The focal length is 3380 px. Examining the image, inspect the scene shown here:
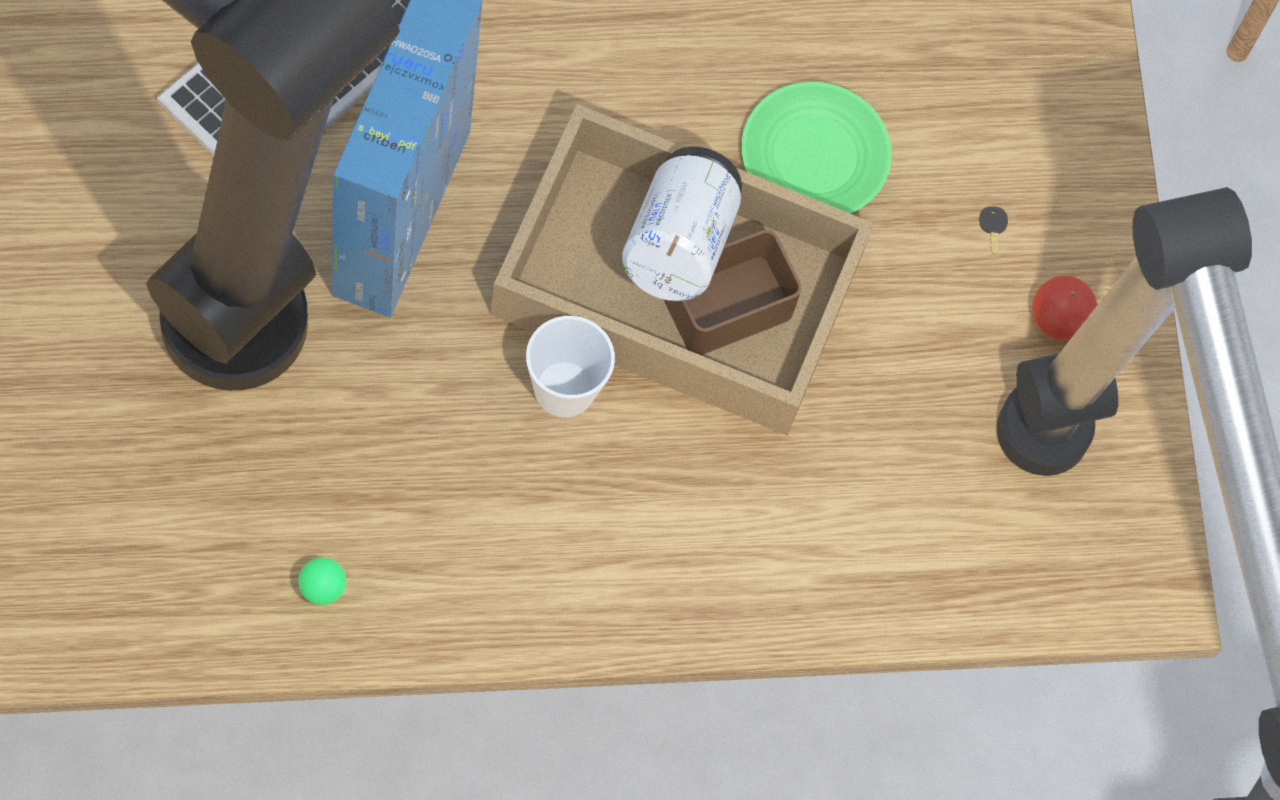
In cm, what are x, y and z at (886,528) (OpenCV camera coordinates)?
(22.7, 11.9, 311.7)

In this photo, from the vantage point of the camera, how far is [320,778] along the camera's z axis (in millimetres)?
3778

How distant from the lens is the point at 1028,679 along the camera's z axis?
3892 millimetres

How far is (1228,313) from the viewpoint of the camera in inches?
103.77

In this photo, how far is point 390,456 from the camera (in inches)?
122.04

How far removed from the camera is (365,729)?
12.477 feet

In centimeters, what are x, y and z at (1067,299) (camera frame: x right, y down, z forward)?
(39.9, -9.4, 315.3)

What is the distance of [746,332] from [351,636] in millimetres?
468

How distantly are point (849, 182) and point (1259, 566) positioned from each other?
2.375ft

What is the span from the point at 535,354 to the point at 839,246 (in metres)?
0.318

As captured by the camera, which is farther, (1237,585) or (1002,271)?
(1237,585)

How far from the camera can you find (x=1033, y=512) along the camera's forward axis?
3135 millimetres

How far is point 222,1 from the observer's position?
8.014 ft

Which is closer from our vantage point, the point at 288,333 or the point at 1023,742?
the point at 288,333

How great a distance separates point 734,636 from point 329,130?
2.044ft

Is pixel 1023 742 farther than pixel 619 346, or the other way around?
pixel 1023 742

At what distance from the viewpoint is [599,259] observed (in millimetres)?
3185
